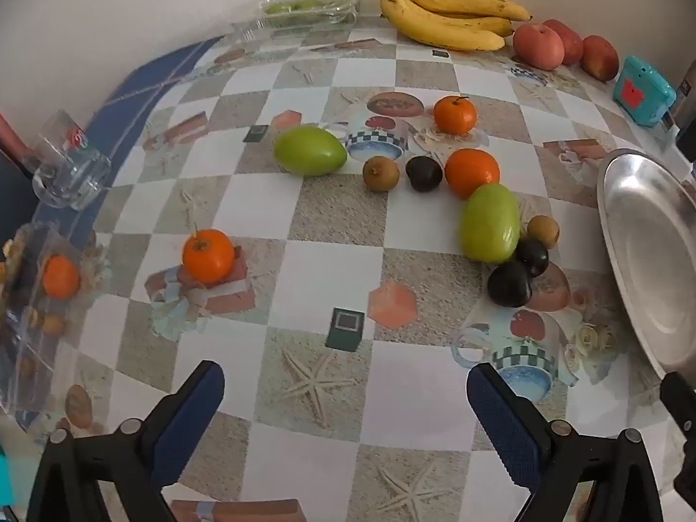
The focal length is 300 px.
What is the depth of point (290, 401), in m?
0.165
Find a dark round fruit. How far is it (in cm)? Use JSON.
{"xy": [425, 174], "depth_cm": 19.4}
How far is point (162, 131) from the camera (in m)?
0.282
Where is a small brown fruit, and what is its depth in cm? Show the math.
Pixel: (379, 171)
Opposite edges: (362, 174), (399, 174)
Size in pixels = 399 - 362 = 37 px
True size: about 2.5 cm
Distance from the camera = focal length * true size / size in pixels = 300 * 2.5 / 37 = 20.3 cm
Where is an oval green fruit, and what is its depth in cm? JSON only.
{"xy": [306, 149], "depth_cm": 19.7}
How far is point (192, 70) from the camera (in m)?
0.346
